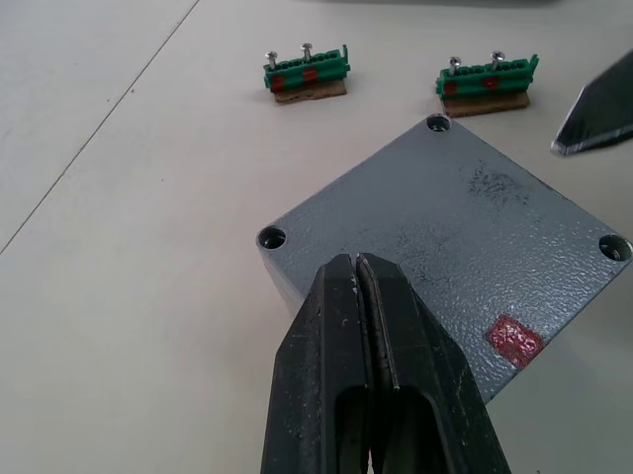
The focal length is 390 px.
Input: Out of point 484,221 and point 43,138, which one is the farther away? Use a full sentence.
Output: Out of point 484,221 and point 43,138, the one further from the camera is point 43,138.
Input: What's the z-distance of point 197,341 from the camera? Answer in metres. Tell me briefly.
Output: Looking through the camera, point 197,341 is about 0.150 metres away.
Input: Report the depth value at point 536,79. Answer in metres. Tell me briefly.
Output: The z-distance from the camera to point 536,79 is 0.205 metres.
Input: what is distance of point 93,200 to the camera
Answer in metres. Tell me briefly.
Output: The photo places point 93,200 at a depth of 0.191 metres.
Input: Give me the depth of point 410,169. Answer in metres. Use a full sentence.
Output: The estimated depth of point 410,169 from the camera is 0.122 metres.
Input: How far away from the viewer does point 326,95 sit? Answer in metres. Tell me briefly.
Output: Measured from the camera, point 326,95 is 0.213 metres away.
